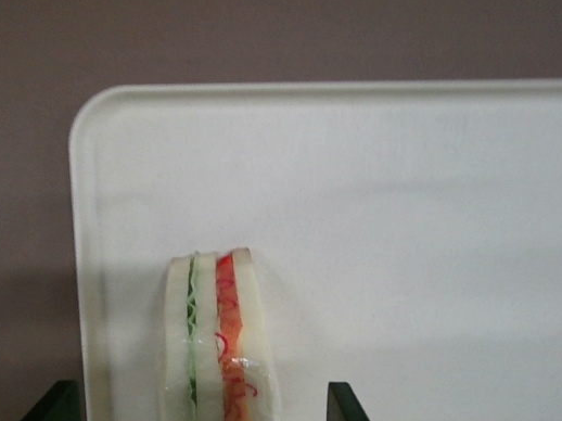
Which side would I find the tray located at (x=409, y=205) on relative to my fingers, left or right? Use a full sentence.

The side of the gripper that the tray located at (x=409, y=205) is on is the right.

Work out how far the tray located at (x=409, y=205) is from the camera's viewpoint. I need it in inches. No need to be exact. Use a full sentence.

The depth at the tray located at (x=409, y=205) is 10 inches.

